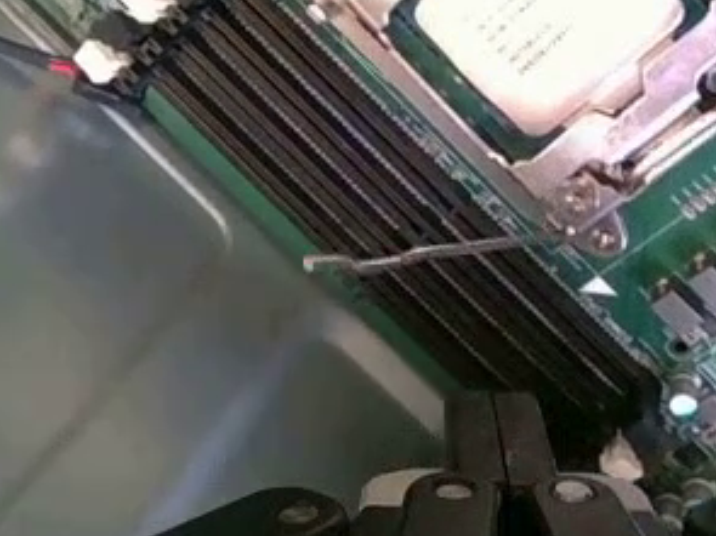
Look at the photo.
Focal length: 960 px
How far does the camera sit from point x=554, y=365?
=> 9.1 inches or so.
i need the depth for point x=117, y=73
=> Around 8.4 inches.
is point x=712, y=132 more distant from the lens than point x=273, y=532
Write 1 for yes and 0 for no.
=> 1
In this picture, how far from the camera is point x=637, y=73?
=> About 7.2 inches from the camera.
Camera distance of point x=328, y=8?
=> Approximately 8.0 inches.
i need the depth for point x=479, y=44
=> Maybe 7.5 inches.
